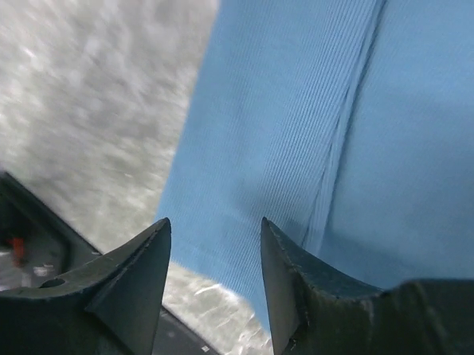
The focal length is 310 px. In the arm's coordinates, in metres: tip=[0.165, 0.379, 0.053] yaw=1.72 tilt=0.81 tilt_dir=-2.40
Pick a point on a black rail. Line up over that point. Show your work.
Black rail: pixel (12, 239)
Spot straight below the gripper: (248, 210)
Error right in the image ~ -0.253 m
Error up in the image ~ -0.065 m
Image right, in the arm's axes = (cos(yaw), sin(yaw)) = (cos(1.72), sin(1.72)) = (-0.149, 0.989)
Image up, in the arm's axes = (-sin(yaw), cos(yaw)) = (-0.989, -0.149)
Move = error right * image right + error up * image up = -0.253 * (-0.149, 0.989) + (-0.065) * (-0.989, -0.149) = (0.102, -0.241) m
Goal = tip + move = (0.165, 0.379) + (0.102, -0.241) = (0.267, 0.138) m
Distance to move = sqrt(0.102**2 + (-0.241)**2) = 0.262 m
Lined up to begin with (within 0.02 m)? 0.262 >= 0.02, so no
